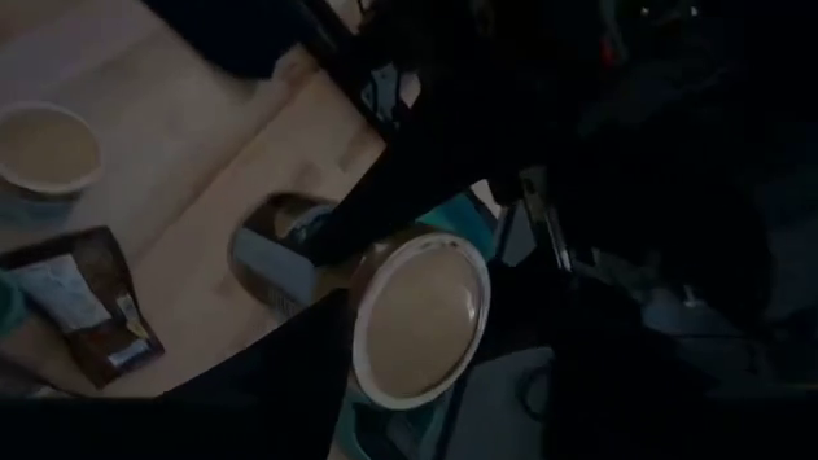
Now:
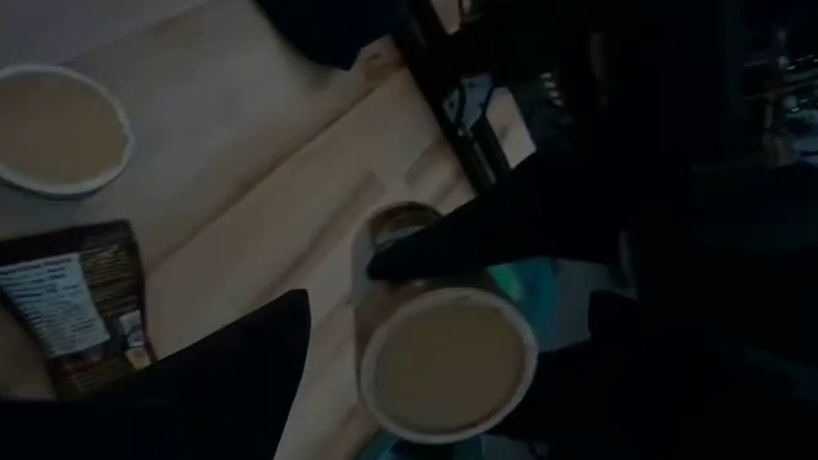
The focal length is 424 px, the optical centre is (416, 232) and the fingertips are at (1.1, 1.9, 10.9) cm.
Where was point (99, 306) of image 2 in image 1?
[97, 293]
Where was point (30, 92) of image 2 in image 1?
[26, 123]
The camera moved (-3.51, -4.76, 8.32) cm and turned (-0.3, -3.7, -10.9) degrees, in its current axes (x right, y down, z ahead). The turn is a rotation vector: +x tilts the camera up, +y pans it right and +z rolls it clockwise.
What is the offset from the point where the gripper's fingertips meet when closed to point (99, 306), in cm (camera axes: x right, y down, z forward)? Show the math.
Same point in image 1: (97, 293)
Lens distortion: small
Corrected for the turn = (97, 293) rotated by (0.3, 3.7, 10.9) degrees = (133, 232)
Disparity in y = 232 - 306 = -74 px
Pixels from centre = 232 - 232 = 0 px
Depth = (focal length * move down - pixels from centre * move ahead) / disparity = (424 * (-4.76) - 0 * 8.32) / (-74) = (-2018.24 - 0) / (-74) = -2018.24 / (-74) = 27.3 cm
Right of the camera ≈ -20.7 cm
Down from the camera ≈ 4.8 cm
From the fingertips = (right, down, depth) - fingertips = (-20.7, 4.8, 27.3) - (1.1, 1.9, 10.9) = (-21.8, 2.9, 16.4) cm
Would closing now pinch that exact spot? no
